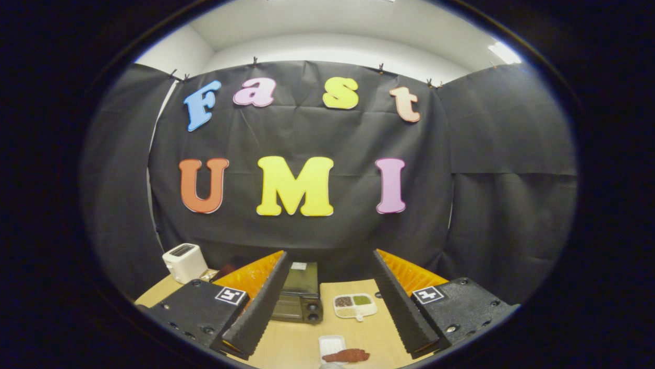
Between the toaster oven at 299,297 and point 238,163, what's the distance?
Answer:
68.6 cm
For this image, determine the depth of the toaster oven at 299,297.
Answer:
34.1 cm
Give me the range from the camera to point 394,177.
Answer:
76.7 cm
